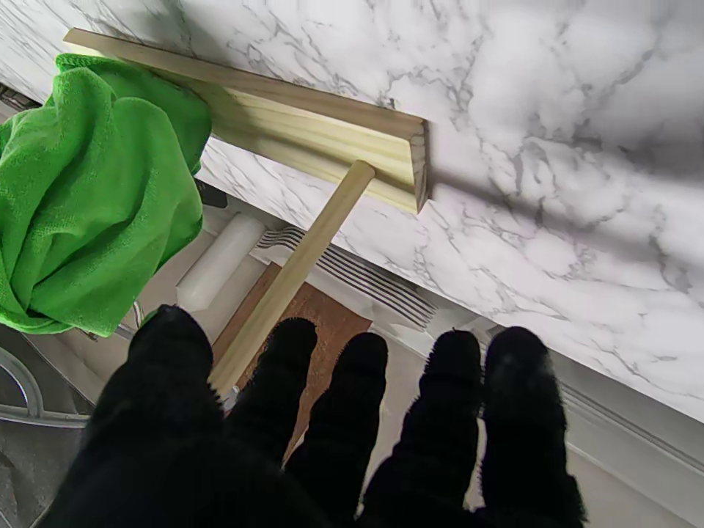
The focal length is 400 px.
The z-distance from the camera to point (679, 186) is 7 inches.
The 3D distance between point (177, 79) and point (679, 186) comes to 12 inches.
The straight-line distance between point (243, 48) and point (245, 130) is 3 inches.
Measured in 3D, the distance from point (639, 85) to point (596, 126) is 1 inch.
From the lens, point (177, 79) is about 11 inches away.
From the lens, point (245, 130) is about 12 inches away.
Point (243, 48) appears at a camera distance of 9 inches.
